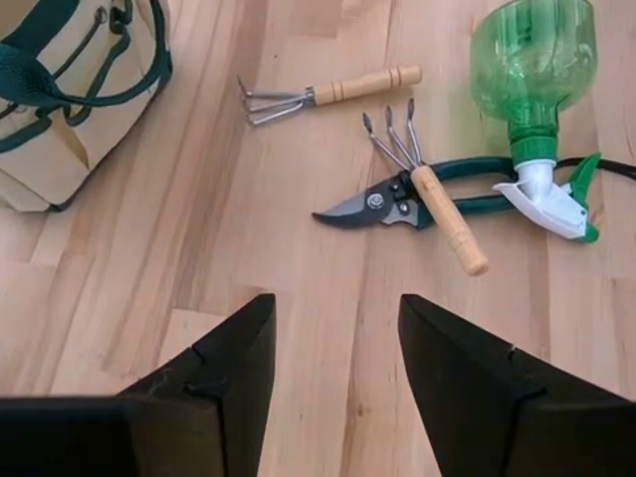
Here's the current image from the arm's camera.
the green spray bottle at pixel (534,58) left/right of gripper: right
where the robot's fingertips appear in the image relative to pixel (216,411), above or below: above
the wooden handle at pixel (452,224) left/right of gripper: right
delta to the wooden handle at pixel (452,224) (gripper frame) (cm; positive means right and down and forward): 9, 3, 18
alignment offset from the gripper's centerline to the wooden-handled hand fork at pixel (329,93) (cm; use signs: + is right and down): 1, -5
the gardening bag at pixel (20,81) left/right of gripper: left
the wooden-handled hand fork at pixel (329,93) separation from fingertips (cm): 29
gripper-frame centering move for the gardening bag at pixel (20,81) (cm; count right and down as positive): -16, -6
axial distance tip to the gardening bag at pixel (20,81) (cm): 14
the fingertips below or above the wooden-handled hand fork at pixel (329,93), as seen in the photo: below
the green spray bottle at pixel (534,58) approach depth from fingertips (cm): 23
